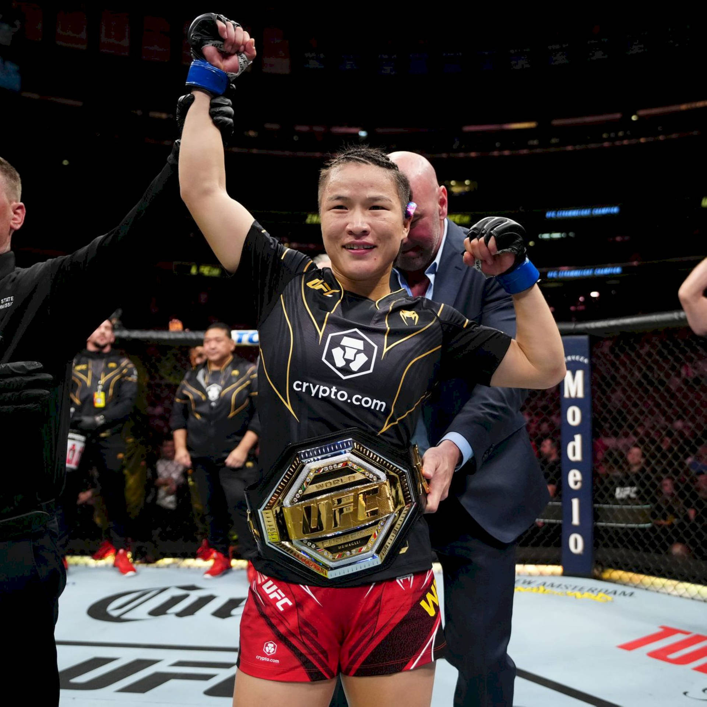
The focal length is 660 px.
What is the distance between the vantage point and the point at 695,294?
1.71 meters

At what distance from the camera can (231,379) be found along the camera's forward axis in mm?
4445

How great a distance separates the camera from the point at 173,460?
5.33 metres

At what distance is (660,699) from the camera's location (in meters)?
2.39

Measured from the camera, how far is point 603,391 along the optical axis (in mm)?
4898

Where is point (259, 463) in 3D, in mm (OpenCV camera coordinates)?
(-175, 204, 1229)

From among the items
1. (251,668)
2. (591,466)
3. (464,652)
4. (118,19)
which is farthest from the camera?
(118,19)

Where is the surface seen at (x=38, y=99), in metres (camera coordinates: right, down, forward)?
(-6.96, -5.62, 14.62)

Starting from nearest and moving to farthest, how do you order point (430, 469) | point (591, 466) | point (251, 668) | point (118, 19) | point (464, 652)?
point (251, 668)
point (430, 469)
point (464, 652)
point (591, 466)
point (118, 19)

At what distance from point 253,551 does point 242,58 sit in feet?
3.25

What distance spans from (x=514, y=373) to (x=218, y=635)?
2.41 m

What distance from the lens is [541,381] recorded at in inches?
51.4

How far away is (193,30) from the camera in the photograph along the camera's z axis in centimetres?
129

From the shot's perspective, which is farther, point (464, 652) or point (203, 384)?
point (203, 384)

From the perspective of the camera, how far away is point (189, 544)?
4848mm

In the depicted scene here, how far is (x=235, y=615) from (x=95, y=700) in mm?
1122

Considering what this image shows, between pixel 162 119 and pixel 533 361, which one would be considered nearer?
pixel 533 361

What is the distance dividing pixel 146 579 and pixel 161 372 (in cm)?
174

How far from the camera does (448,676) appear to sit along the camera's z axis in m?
2.64

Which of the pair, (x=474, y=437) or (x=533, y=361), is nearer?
(x=533, y=361)

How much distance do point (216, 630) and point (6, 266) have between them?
2.25 meters

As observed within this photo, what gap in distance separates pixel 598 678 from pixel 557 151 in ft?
59.9

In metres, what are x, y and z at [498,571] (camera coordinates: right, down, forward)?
(0.38, 0.57, 1.72)
